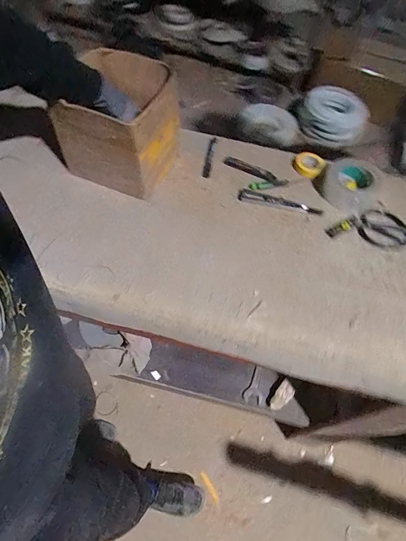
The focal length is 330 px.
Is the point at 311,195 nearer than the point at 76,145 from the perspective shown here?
No

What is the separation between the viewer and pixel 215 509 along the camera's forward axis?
3.983ft

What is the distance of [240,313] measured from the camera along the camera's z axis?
0.583m

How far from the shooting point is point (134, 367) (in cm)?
108.0

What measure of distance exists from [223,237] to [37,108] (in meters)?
0.503

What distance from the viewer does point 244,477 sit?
4.246ft

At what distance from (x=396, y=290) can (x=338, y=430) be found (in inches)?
23.13

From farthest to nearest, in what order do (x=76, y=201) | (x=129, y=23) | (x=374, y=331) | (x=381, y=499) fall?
(x=129, y=23) → (x=381, y=499) → (x=76, y=201) → (x=374, y=331)

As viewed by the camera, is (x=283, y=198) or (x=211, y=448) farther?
(x=211, y=448)

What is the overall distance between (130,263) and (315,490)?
1248mm

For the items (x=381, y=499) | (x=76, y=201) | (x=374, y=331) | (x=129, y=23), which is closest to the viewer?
(x=374, y=331)

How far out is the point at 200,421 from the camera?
137.3cm

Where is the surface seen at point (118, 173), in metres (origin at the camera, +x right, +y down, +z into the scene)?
(-0.168, -0.191, 0.660)

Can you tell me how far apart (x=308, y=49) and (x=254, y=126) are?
50.3cm

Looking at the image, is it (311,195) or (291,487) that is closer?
(311,195)

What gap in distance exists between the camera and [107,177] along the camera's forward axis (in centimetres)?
68.4

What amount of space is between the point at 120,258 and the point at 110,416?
3.127ft

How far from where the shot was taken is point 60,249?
2.001 feet

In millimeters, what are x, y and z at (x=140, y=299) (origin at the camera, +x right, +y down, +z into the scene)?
(-110, 52, 587)

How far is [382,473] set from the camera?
1.355 m

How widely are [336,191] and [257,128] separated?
5.384ft

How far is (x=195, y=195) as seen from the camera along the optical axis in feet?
2.377

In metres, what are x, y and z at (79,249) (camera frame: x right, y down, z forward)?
(-0.229, -0.040, 0.621)
